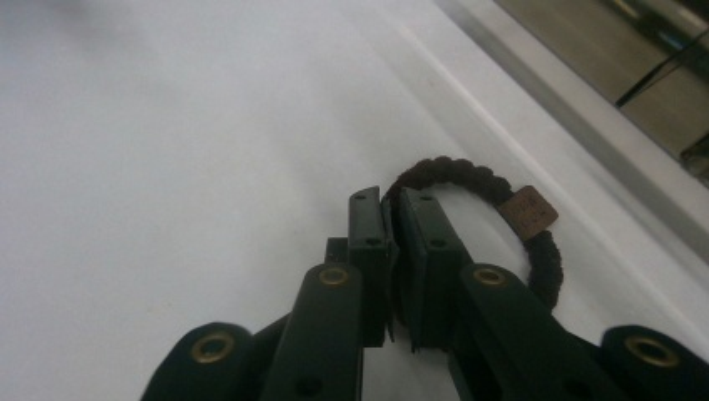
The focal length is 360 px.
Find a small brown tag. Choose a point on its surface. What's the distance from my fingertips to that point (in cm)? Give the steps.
Where the fingertips would meet: pixel (382, 221), depth ≈ 11.2 cm
Small brown tag: pixel (527, 213), depth ≈ 9.6 cm
Ahead = object depth - fingertip depth = 9.6 - 11.2 = -1.6 cm
Right of the fingertips ≈ 3.7 cm
Down from the fingertips ≈ -0.3 cm
Total distance = √(ahead² + right² + down²) = √((-1.6)² + 3.7² + (-0.3)²) = 4.0 cm
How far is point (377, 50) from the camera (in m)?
0.15
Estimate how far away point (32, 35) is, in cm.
15.0
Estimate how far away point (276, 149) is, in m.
0.13
